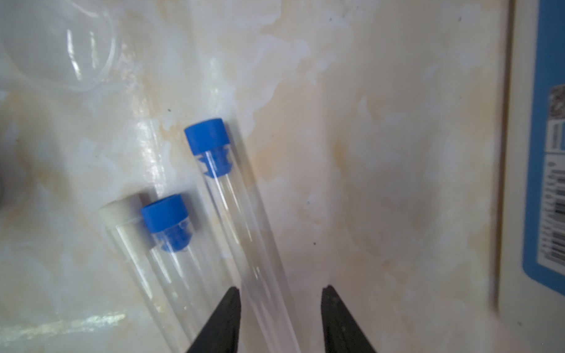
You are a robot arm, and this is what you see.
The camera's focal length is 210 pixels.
> From where this photo was taken, how far away is the pale-capped tube at (119,215) (cm)?
approximately 9.0 cm
> distance camera the longest blue-capped tube at (229,200)
Measure in cm.
approximately 9.6 cm
> Range to the point at (211,210) (cm)?
approximately 9.5 cm
